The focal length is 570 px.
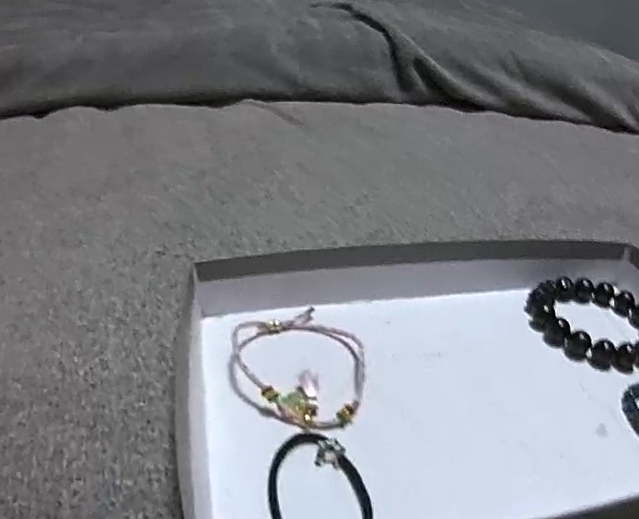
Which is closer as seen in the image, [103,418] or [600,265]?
[103,418]

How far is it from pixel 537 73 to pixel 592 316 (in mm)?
538

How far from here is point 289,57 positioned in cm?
71.4

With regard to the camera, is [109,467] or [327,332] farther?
[327,332]

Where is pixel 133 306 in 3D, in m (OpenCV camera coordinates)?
(-0.109, 0.025, 0.323)

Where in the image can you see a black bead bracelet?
(594,325)

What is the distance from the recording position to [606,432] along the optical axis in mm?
246

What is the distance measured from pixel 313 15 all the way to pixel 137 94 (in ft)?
0.90

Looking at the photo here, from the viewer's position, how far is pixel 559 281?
1.130 feet

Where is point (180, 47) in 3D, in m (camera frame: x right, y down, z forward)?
(-0.176, -0.287, 0.699)

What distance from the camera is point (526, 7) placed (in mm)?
2243

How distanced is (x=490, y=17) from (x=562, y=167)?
67.3 centimetres

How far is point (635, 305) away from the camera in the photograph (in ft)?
1.08

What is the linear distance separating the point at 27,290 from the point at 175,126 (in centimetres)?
33.0

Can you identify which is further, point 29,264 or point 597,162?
point 597,162

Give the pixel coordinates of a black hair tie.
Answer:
(322, 498)

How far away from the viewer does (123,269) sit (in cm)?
35.9

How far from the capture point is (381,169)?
52.1cm

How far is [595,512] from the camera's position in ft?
0.55

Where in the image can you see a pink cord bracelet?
(299, 374)
